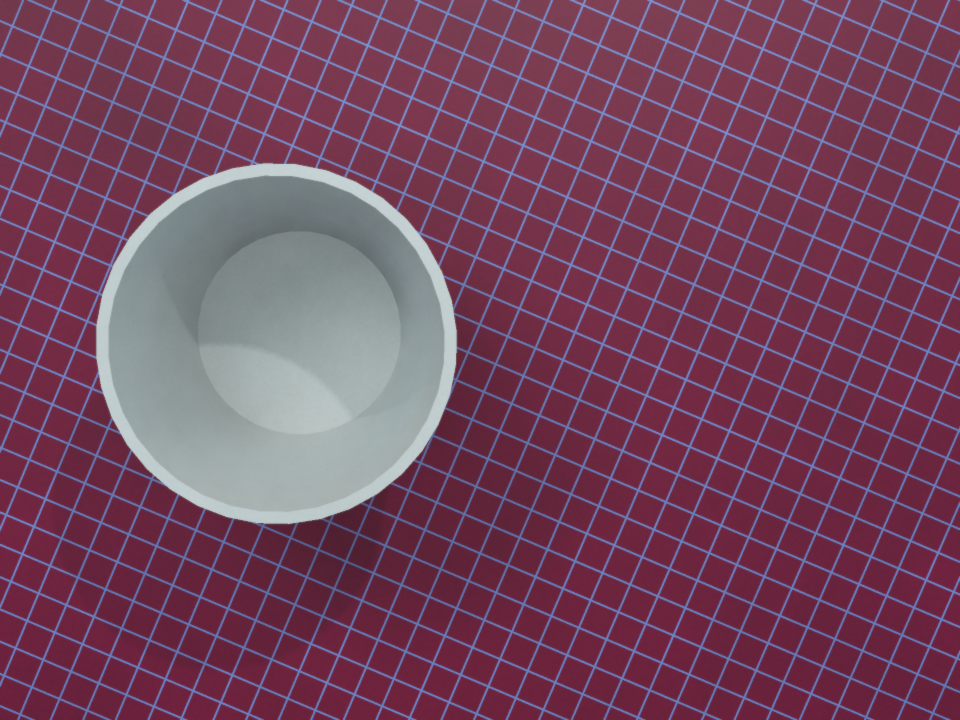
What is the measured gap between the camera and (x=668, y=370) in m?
0.667

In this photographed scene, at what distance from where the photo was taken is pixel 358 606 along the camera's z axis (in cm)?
67.1

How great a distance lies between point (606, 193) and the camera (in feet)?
2.181

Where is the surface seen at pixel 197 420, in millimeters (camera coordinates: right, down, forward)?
(-76, 16, 635)

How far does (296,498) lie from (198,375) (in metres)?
0.070

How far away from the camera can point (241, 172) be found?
0.587 metres

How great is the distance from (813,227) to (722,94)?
0.045 m

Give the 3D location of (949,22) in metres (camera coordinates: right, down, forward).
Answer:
(0.132, -0.095, 0.662)

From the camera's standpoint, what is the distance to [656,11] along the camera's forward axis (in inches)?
26.08

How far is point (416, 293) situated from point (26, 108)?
13.0 cm

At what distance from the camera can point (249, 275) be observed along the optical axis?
0.662 metres

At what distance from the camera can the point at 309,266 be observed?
662 mm

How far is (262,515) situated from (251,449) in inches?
2.06

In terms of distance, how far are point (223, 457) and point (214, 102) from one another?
10.6cm

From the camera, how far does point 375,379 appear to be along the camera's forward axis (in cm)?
66.4

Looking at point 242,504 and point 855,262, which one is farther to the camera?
point 855,262

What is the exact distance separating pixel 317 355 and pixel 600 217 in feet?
0.290

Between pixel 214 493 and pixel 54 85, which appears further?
pixel 54 85

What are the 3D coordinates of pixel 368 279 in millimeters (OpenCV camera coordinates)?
(-31, -23, 662)

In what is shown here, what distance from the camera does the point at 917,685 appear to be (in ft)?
2.204

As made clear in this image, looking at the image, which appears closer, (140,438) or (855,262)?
(140,438)
